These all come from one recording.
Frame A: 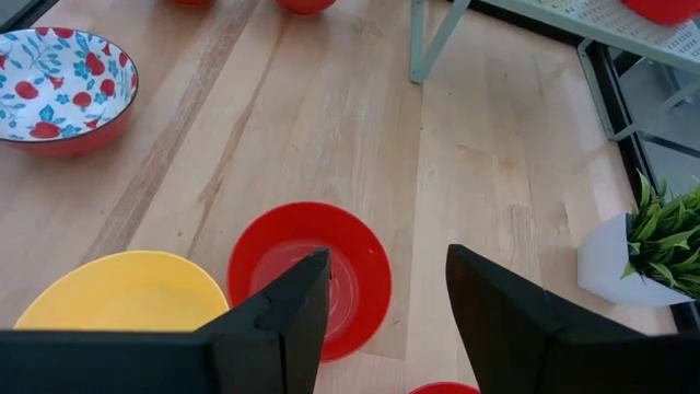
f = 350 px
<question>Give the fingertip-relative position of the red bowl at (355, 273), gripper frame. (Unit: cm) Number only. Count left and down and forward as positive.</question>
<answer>(0.7, 10.8, 16.1)</answer>
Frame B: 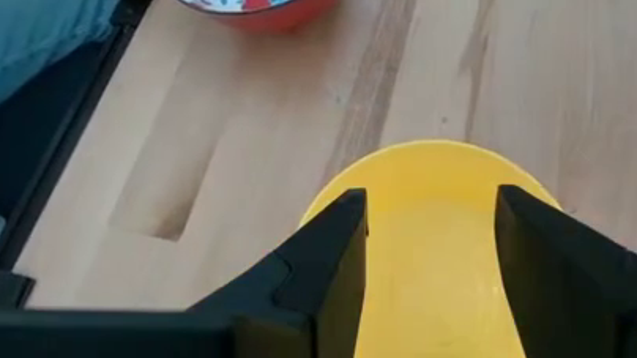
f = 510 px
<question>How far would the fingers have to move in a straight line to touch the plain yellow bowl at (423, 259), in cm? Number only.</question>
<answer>14.1</answer>
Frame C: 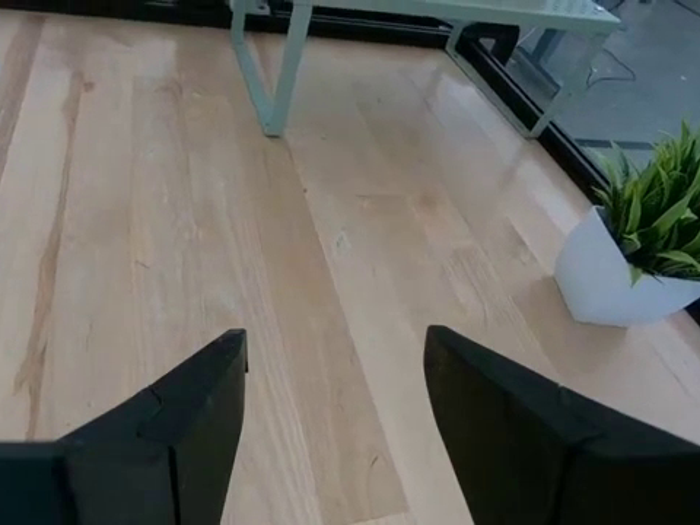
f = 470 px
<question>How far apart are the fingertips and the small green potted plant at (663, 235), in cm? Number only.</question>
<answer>28.0</answer>
